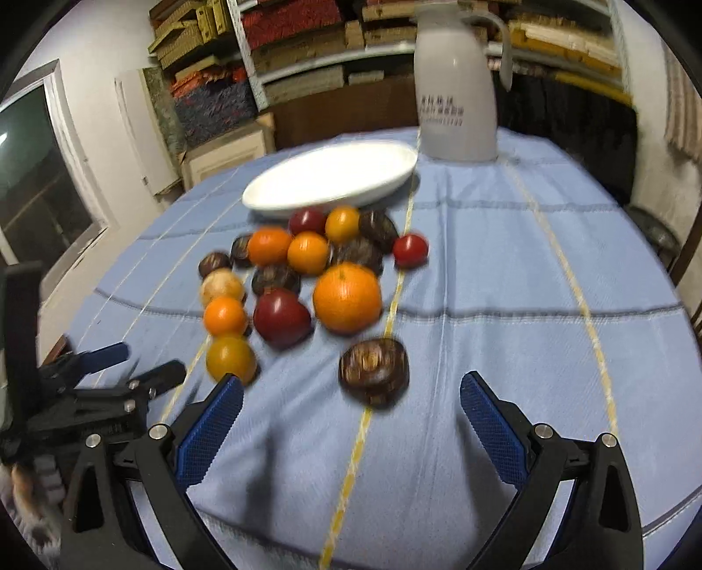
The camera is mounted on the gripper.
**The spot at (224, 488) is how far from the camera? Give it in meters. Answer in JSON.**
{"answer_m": 0.119}

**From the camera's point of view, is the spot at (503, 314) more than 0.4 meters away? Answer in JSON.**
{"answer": false}

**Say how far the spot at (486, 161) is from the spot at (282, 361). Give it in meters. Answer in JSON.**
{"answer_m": 0.430}

